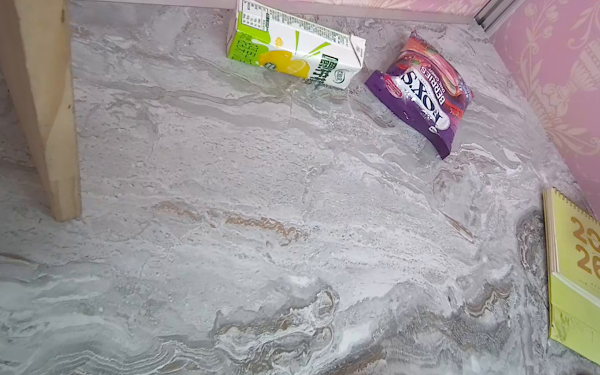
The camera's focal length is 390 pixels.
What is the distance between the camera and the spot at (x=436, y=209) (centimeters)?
43.2 cm
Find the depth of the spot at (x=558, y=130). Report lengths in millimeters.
658 mm
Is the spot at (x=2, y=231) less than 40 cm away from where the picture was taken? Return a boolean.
true
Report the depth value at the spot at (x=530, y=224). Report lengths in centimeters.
48.6 cm
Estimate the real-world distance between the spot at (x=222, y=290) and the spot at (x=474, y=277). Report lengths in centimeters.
26.9 cm
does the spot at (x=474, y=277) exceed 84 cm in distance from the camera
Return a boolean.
false
